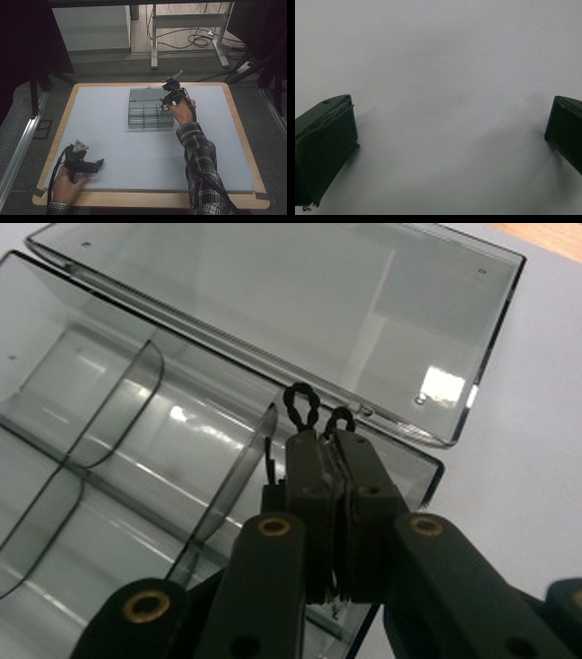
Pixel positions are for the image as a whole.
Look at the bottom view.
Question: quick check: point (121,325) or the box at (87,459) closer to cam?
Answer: the box at (87,459)

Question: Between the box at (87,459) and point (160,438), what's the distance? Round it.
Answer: ~3cm

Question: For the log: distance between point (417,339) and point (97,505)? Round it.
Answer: ~16cm

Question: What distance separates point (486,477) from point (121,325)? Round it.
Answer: ~18cm

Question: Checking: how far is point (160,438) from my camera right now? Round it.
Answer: ~17cm

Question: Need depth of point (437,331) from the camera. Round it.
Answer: ~18cm

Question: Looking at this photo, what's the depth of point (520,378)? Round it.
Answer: ~17cm

